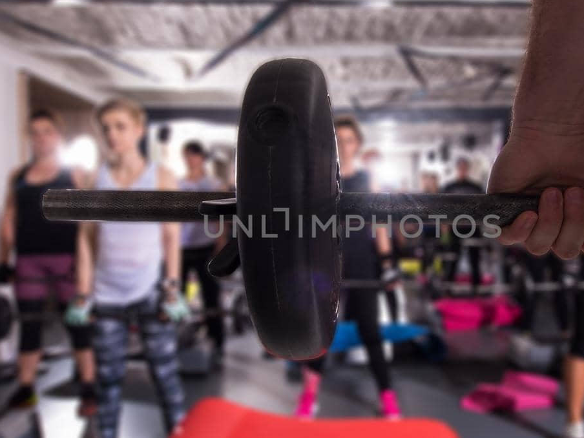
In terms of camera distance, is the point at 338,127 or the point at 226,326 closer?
the point at 338,127

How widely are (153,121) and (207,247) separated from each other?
492 cm

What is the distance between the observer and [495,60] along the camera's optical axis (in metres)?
5.23

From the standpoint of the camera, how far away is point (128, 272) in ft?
6.98

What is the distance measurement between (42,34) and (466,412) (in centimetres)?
428

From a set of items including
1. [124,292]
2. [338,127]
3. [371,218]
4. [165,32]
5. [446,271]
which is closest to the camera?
[371,218]

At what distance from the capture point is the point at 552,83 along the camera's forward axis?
0.53 metres

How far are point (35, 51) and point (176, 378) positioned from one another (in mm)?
3967

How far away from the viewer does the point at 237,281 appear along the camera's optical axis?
5364mm

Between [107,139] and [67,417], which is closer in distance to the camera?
[107,139]

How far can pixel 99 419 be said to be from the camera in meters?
2.18

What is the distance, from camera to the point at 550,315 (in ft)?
15.5

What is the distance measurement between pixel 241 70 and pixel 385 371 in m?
4.35

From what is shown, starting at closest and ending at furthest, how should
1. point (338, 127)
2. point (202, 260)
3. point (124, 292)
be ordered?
1. point (124, 292)
2. point (338, 127)
3. point (202, 260)

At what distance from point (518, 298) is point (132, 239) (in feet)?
10.1

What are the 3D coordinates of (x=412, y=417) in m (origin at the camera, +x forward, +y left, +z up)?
(2.67, -0.66, -1.08)

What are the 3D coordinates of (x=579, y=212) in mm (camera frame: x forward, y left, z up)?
(561, -343, 7)

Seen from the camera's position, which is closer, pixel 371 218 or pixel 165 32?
pixel 371 218

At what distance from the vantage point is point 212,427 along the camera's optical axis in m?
2.06

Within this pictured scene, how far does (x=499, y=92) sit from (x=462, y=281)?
2.90 m

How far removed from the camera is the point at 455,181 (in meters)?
5.43

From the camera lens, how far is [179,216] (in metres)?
0.64

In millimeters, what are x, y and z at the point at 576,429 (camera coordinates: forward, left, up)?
(2230, -1353, -1003)
